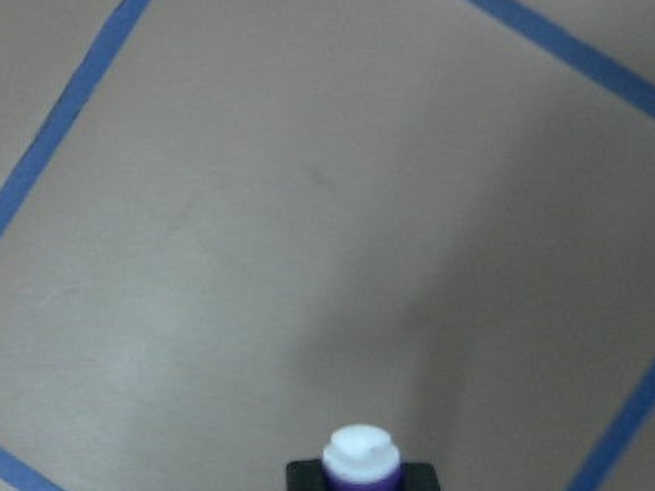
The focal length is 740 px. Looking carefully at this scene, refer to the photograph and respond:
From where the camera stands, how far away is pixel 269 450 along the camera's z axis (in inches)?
10.86

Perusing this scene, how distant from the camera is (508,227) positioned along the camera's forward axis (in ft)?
0.891

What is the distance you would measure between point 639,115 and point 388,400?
5.39 inches

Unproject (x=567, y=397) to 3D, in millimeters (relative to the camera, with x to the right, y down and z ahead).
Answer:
(87, 55, 273)

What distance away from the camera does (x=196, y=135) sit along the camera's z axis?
27.3 cm

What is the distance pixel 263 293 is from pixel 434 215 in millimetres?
69

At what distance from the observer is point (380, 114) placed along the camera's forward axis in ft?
0.891

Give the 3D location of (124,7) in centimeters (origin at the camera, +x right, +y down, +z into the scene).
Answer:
(-7.5, -8.8, 27.2)

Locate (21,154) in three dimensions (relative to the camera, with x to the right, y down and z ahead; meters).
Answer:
(-0.114, -0.034, 0.274)

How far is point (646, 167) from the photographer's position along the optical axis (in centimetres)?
27.0

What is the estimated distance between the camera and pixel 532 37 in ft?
0.884

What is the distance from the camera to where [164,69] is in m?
0.272

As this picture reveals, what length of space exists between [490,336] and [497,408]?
2.7 cm

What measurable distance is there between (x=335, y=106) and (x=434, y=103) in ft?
0.118

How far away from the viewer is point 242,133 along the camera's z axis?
0.273 meters

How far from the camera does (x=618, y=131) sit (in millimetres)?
270

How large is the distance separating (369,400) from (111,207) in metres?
0.120

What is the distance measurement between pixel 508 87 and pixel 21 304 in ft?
0.647
